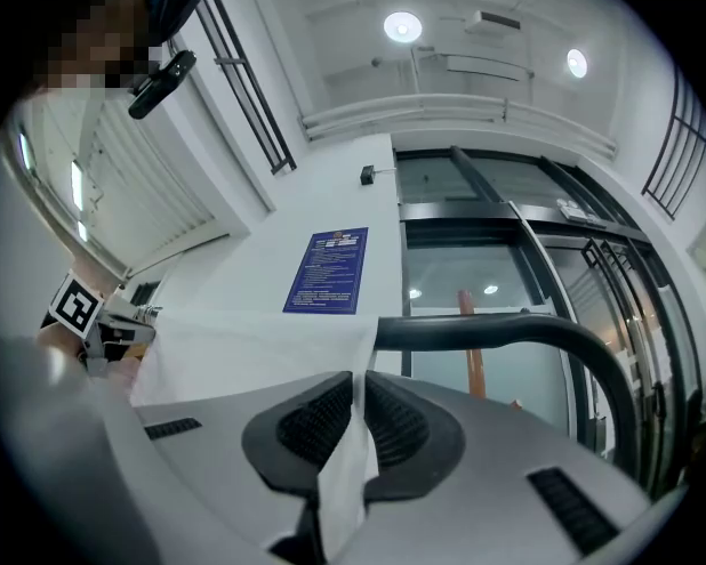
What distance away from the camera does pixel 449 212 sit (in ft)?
3.65

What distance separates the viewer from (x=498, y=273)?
0.97m

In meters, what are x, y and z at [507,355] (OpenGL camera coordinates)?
(0.769, -0.362, -0.644)

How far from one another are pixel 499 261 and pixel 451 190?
1218mm

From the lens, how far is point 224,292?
0.84 meters

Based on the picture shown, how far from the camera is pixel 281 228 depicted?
3.440 ft

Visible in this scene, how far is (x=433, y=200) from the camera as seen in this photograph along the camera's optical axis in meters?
1.70

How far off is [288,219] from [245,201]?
390mm

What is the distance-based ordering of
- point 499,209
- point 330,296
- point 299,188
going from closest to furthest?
point 330,296, point 499,209, point 299,188

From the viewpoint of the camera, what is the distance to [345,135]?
2295 mm

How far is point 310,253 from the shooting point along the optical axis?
0.81m

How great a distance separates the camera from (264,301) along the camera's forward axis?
714mm

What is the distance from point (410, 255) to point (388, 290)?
2.420ft

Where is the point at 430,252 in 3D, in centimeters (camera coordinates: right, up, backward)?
(56.6, 22.0, -119.9)

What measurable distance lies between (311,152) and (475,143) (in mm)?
2582

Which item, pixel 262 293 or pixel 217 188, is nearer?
pixel 262 293

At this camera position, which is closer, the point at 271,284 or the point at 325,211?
the point at 271,284

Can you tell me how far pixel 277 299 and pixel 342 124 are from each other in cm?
293.5

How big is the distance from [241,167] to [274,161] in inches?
32.29

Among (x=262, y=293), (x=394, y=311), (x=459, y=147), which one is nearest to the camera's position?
(x=394, y=311)

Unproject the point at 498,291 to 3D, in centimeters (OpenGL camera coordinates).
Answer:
(92.2, -5.4, -90.1)

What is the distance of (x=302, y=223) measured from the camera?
101.2cm

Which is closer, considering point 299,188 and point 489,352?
point 489,352
